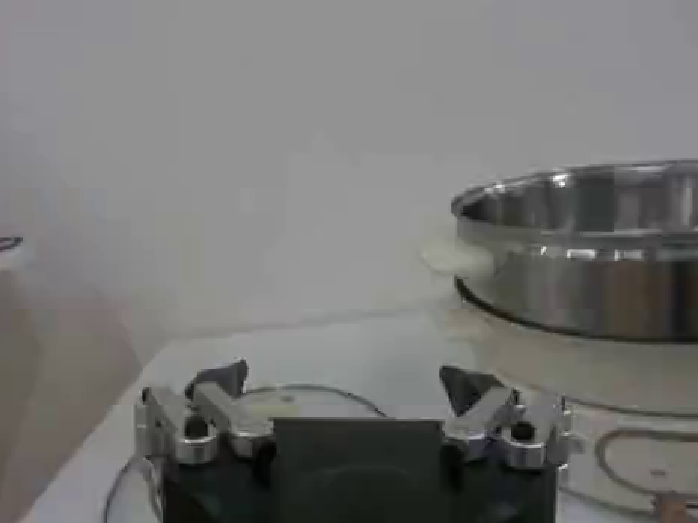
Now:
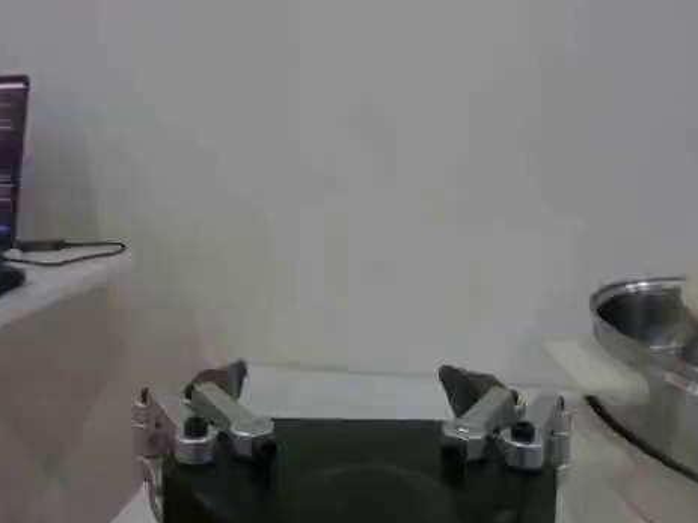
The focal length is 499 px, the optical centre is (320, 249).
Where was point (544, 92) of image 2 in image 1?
[403, 30]
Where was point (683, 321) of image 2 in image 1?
[538, 213]
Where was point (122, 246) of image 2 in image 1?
[17, 239]
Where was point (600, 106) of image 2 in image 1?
[454, 36]
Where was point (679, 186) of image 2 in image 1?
[533, 101]
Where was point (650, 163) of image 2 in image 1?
[506, 84]
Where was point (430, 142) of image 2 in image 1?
[307, 92]
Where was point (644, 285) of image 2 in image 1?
[500, 187]
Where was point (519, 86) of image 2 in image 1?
[379, 27]
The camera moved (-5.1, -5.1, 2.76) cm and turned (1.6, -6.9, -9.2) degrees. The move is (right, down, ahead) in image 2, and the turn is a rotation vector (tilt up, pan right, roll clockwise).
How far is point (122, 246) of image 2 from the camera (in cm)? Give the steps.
In image 1: (17, 239)
Lens distortion: small
With the camera's turn undone = (17, 239) rotated by (-1.6, 6.9, 9.2) degrees = (98, 212)
Parallax in y = 212 - 246 = -34 px
Pixels from centre = 212 - 249 = -37 px
Depth = (focal length * move down - pixels from centre * move ahead) / parallax = (499 * (-5.1) - (-37) * 2.76) / (-34) = (-2544.9 - (-102.12)) / (-34) = -2442.78 / (-34) = 71.8 cm
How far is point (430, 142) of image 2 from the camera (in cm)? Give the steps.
In image 1: (307, 92)
Lens distortion: small
With the camera's turn undone = (307, 92) rotated by (-1.6, 6.9, 9.2) degrees = (391, 111)
Parallax in x = 391 - 430 = -39 px
Pixels from centre = 391 - 320 = 71 px
Depth = (focal length * move right - pixels from centre * move ahead) / parallax = (499 * (-5.1) - 71 * 2.76) / (-39) = (-2544.9 - 195.96) / (-39) = -2740.86 / (-39) = 70.3 cm
